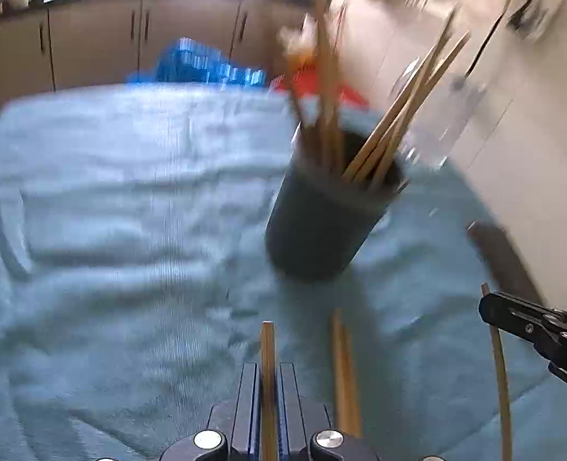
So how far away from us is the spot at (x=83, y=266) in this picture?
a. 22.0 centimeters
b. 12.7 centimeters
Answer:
a. 22.0 centimeters
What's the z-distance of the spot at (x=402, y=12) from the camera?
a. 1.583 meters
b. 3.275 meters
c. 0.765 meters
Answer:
c. 0.765 meters
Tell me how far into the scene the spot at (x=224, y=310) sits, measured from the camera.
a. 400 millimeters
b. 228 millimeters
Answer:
b. 228 millimeters
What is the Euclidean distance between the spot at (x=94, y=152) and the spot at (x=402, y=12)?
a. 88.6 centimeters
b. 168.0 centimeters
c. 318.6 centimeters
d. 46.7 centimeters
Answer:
a. 88.6 centimeters
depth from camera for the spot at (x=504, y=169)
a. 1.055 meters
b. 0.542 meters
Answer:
b. 0.542 meters
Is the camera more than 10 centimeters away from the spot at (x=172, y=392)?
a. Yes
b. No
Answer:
a. Yes
